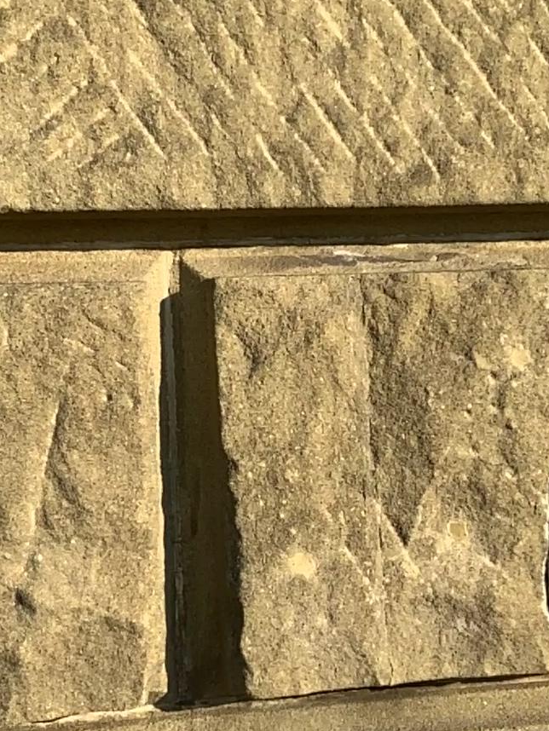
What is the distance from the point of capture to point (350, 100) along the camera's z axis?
1.41m

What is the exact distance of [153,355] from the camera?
1.41 m

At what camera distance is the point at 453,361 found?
144 centimetres

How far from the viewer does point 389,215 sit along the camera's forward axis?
60.6 inches

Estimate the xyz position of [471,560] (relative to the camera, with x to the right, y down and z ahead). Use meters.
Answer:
(0.21, 0.21, 1.45)

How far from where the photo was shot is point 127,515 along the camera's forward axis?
1379 millimetres

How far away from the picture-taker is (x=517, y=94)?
1450 millimetres

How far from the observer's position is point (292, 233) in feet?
4.99

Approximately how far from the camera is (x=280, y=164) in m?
1.39

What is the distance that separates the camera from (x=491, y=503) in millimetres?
1448
